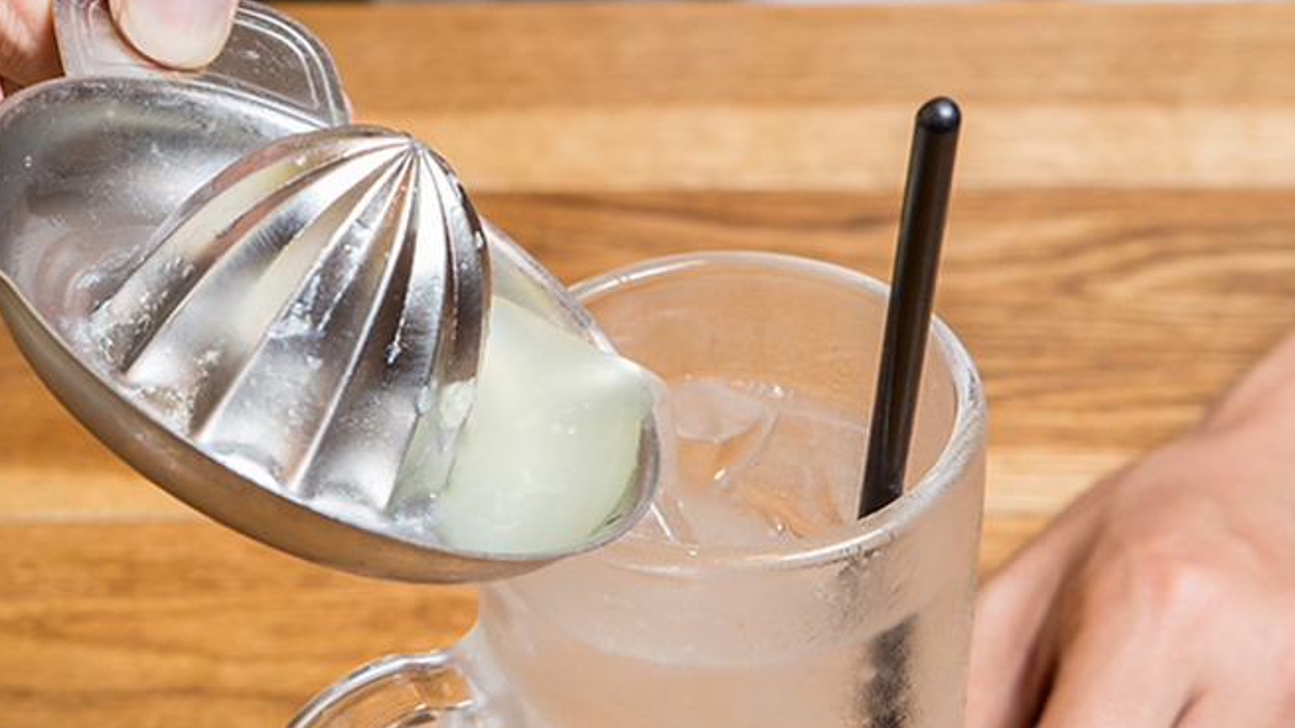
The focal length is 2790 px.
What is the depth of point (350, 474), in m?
0.45
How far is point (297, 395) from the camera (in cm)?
45.1
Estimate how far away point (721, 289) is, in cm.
51.8
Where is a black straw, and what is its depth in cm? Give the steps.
Location: (911, 302)
Edge pixels: (879, 508), (942, 97)
Apparent size = √((942 - 879)² + (508 - 97)²) = 416 px
Actual size ≈ 6.8 cm
Distance from the camera = focal length · actual size / apparent size = 2790 · 6.8 / 416 = 45.6 cm
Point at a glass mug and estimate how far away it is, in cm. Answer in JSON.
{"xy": [697, 673], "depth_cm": 46.6}
